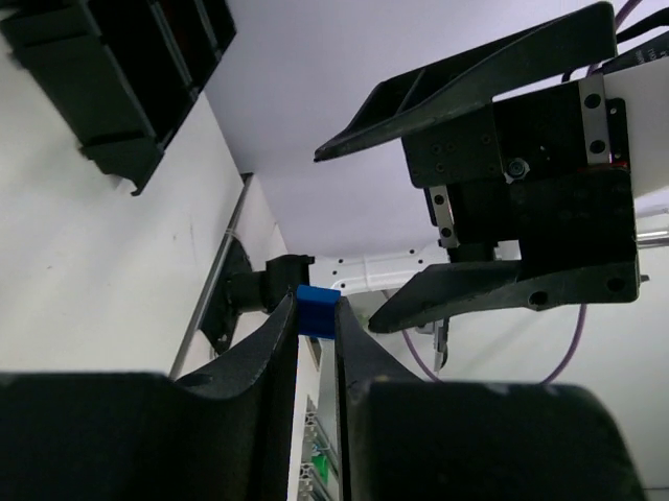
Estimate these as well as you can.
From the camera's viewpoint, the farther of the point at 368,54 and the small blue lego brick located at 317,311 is the point at 368,54.
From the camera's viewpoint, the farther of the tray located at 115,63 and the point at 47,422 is the tray located at 115,63.
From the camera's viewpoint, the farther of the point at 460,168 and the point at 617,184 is the point at 460,168.
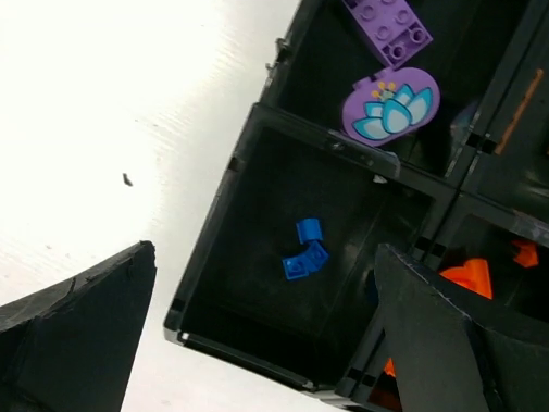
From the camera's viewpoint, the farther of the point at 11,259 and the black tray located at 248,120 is the point at 11,259.
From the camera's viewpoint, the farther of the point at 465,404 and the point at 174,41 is the point at 174,41.
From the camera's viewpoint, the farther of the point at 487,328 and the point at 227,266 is the point at 227,266.
